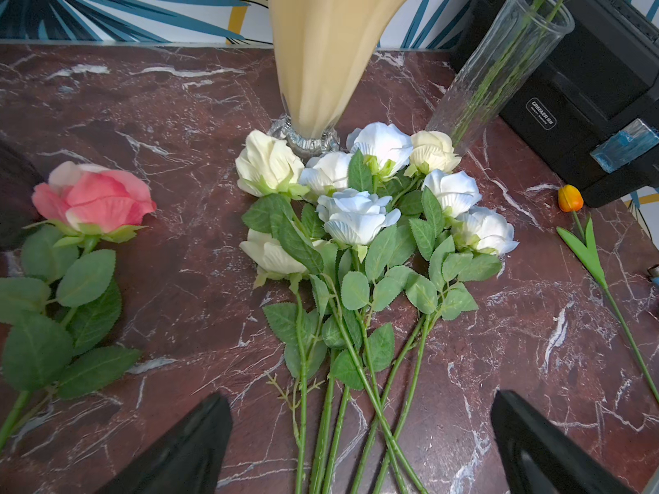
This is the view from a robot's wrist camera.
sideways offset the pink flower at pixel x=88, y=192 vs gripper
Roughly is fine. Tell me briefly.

About 23 cm to the left.

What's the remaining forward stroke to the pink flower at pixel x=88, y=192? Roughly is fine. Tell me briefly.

Close to 16 cm.

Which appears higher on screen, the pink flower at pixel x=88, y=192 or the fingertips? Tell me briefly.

The pink flower at pixel x=88, y=192 is higher in the image.

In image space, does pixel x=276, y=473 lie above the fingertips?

No.

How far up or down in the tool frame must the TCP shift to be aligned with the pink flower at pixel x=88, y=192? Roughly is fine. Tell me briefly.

Move the gripper 2 cm up.

